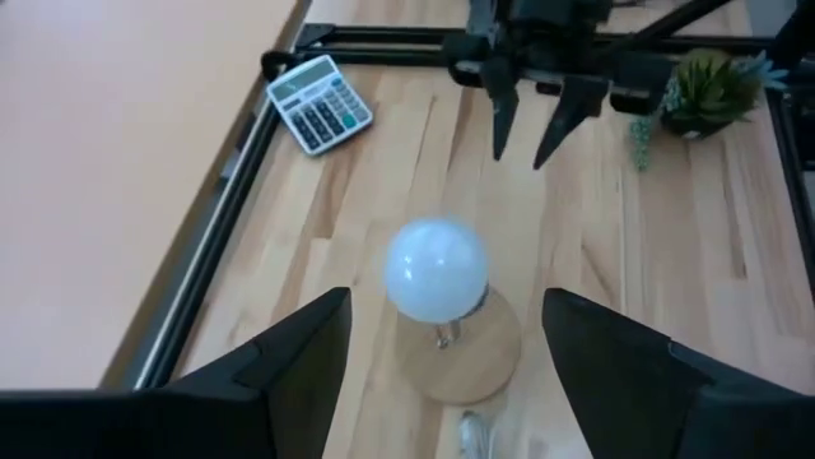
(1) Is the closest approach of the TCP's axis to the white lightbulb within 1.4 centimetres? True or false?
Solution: false
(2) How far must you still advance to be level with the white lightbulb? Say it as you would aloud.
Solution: ten centimetres
